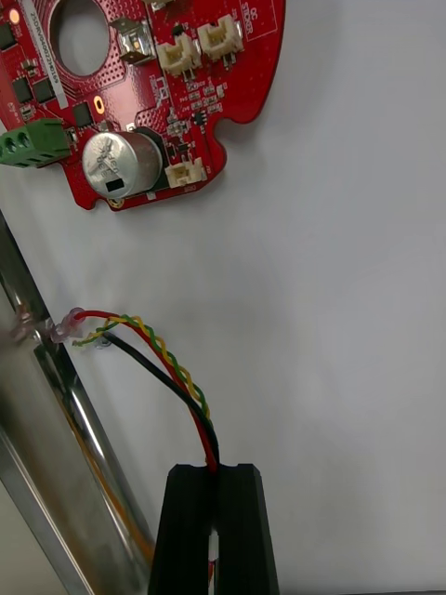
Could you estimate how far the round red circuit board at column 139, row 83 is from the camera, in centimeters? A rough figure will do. around 10 centimetres
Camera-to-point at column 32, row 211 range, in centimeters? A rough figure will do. around 12 centimetres
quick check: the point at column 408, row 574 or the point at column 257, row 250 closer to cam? the point at column 257, row 250
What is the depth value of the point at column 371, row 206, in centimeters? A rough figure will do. around 11 centimetres
